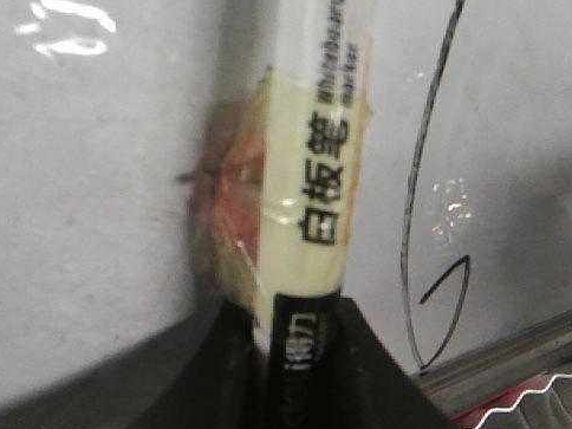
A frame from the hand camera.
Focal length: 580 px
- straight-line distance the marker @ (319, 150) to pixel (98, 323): 52mm.
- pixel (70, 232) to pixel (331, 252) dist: 46mm.
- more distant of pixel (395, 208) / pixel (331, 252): Pixel (395, 208).
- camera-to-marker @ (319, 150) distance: 100mm.
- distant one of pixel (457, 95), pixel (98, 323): Pixel (457, 95).
